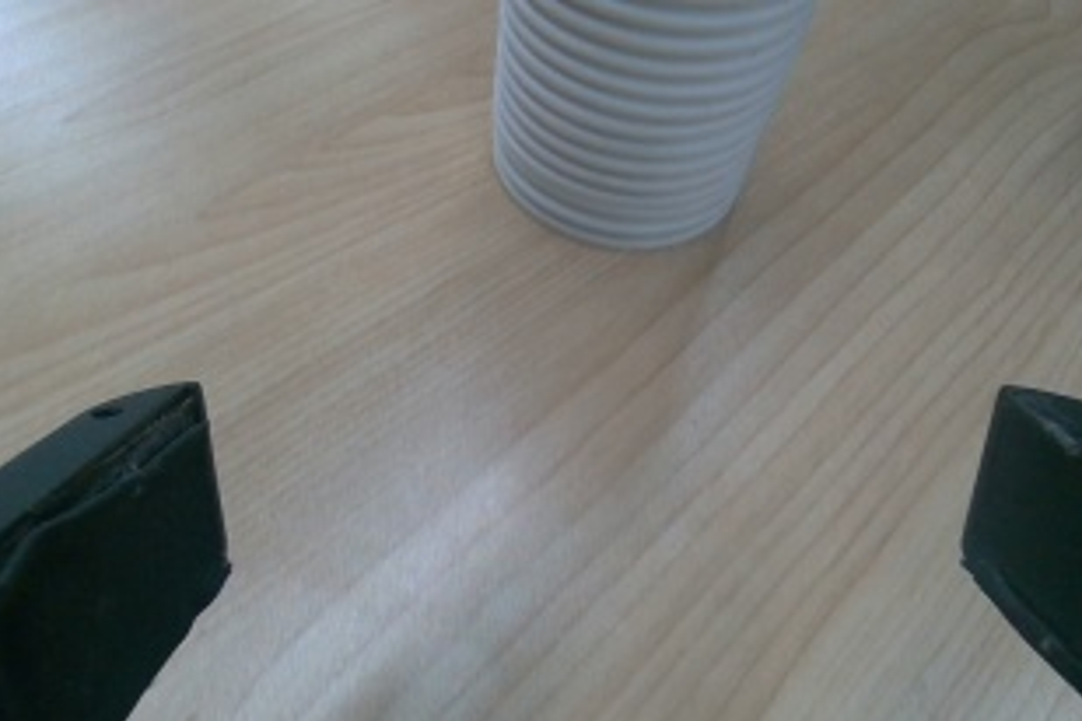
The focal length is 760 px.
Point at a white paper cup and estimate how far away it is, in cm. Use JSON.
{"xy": [642, 82], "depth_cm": 16.1}
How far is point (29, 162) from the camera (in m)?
0.20
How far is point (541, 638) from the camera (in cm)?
15.1
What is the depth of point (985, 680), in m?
0.15
